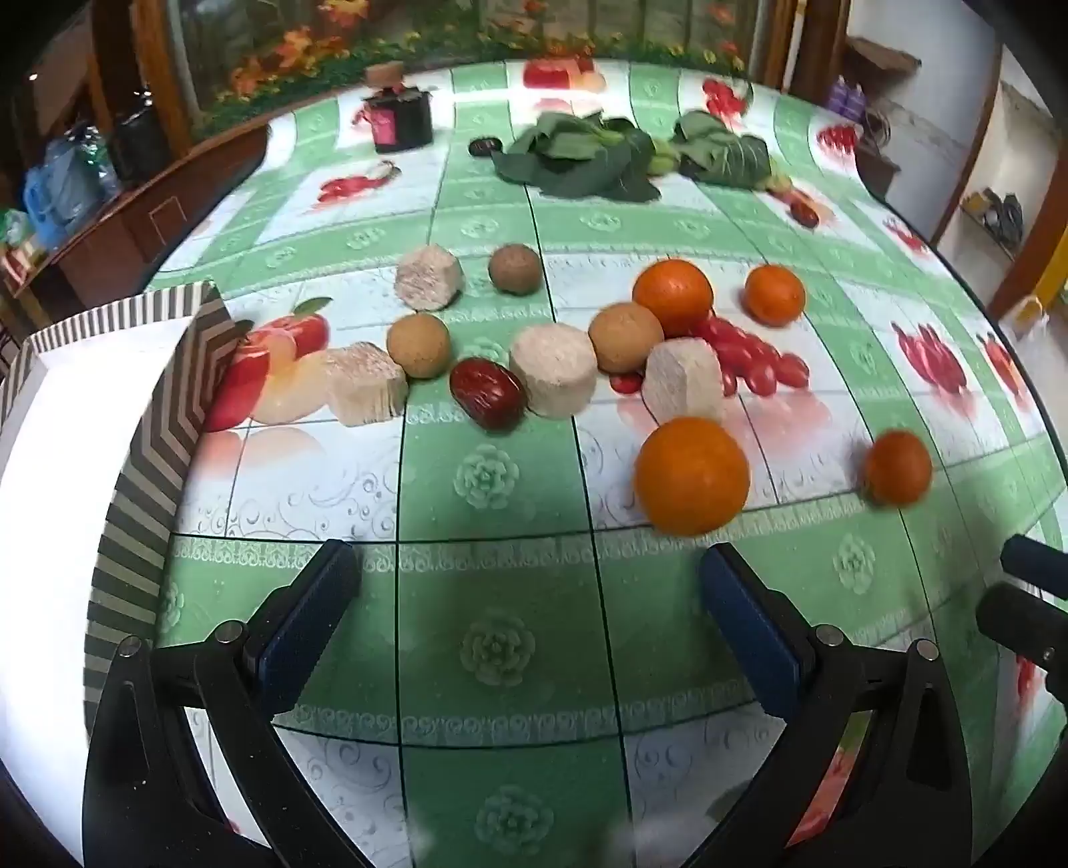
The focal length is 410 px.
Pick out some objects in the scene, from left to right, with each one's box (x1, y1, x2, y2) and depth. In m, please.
- white yam chunk: [324, 342, 407, 427]; 0.127 m
- black jar: [363, 61, 433, 154]; 0.264 m
- white yam chunk: [394, 245, 463, 311]; 0.157 m
- red date: [449, 357, 526, 431]; 0.124 m
- green leafy vegetable: [492, 111, 779, 202]; 0.227 m
- white yam chunk: [509, 323, 597, 419]; 0.129 m
- orange fruit: [632, 258, 713, 338]; 0.139 m
- orange fruit: [633, 417, 750, 536]; 0.097 m
- white yam chunk: [642, 338, 726, 425]; 0.120 m
- orange fruit: [743, 265, 806, 327]; 0.154 m
- red date: [790, 201, 820, 230]; 0.236 m

